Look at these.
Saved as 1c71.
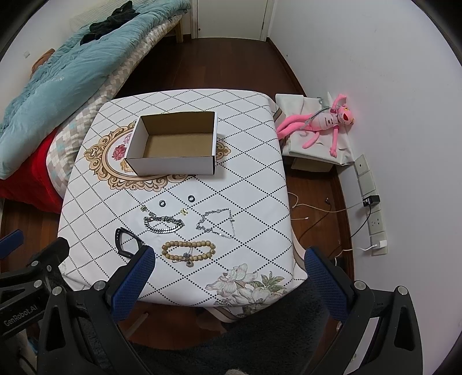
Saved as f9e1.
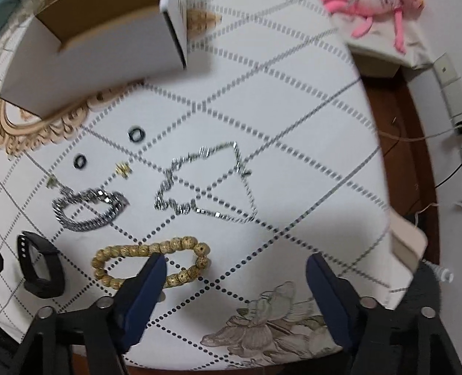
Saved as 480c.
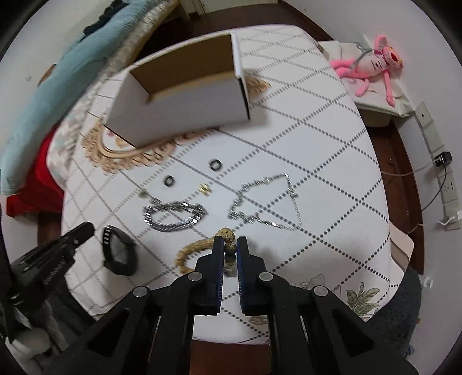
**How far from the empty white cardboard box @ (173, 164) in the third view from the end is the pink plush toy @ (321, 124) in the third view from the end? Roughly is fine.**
738 millimeters

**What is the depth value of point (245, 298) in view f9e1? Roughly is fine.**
153 millimeters

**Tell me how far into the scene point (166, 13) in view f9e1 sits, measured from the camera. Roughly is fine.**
108 millimeters

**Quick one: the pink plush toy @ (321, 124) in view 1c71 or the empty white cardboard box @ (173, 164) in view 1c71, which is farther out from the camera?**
the pink plush toy

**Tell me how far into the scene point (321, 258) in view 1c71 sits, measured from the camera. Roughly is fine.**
88 millimeters

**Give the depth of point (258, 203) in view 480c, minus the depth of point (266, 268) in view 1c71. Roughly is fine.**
-132 millimeters

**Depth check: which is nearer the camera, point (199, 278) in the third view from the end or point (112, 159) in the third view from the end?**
point (199, 278) in the third view from the end

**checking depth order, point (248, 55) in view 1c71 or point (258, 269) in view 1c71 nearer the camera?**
point (258, 269) in view 1c71

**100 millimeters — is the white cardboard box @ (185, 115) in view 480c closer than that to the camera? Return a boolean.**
false

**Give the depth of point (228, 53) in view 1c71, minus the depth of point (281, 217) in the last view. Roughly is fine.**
1218 millimeters

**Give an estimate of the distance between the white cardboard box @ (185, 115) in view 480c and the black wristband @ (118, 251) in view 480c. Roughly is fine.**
201 millimeters

